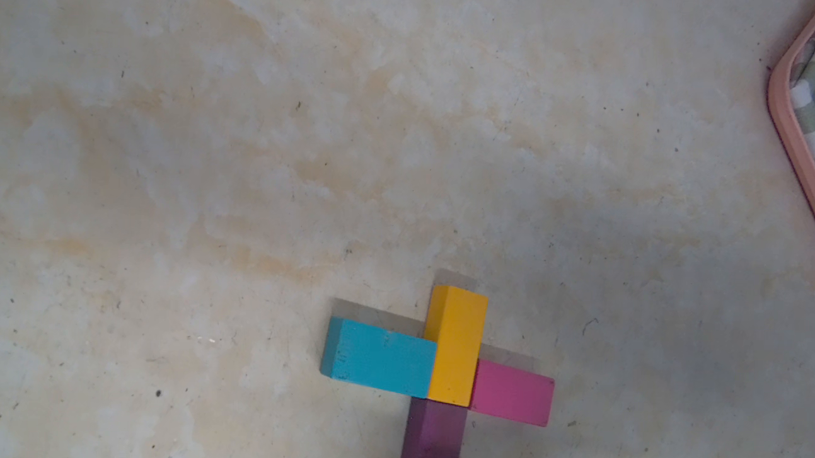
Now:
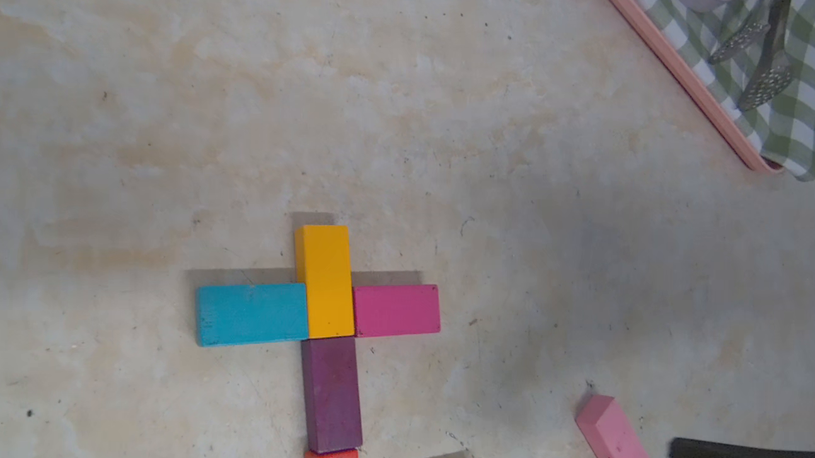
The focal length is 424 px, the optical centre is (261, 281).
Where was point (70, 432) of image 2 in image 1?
[188, 422]
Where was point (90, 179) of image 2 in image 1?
[264, 182]
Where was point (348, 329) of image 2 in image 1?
[464, 400]
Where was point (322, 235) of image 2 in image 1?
[463, 300]
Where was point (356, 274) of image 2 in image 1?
[482, 346]
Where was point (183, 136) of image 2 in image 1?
[356, 164]
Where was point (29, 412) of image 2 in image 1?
[158, 392]
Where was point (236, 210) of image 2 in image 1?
[386, 250]
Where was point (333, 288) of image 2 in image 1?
[461, 354]
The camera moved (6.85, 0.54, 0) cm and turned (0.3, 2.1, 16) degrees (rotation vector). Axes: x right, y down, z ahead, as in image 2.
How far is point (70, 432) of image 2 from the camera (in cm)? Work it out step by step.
In image 1: (188, 422)
Lens distortion: small, but non-square pixels can throw off triangulation
Estimated depth ≈ 20.3 cm
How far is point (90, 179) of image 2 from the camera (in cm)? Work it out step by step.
In image 1: (264, 182)
Lens distortion: small
Without the rotation = (264, 182) rotated by (-0.3, -2.1, -16) degrees = (222, 189)
Parallax in x = 222 − 90 = 132 px
Pixels from centre = 222 − 261 = -39 px
Depth = (focal length × move right − pixels from centre × move ahead) ÷ parallax = (424 × 6.85 − (-39) × 0) ÷ 132 = (2904.4 − 0) ÷ 132 = 2904.4 ÷ 132 = 22.0 cm
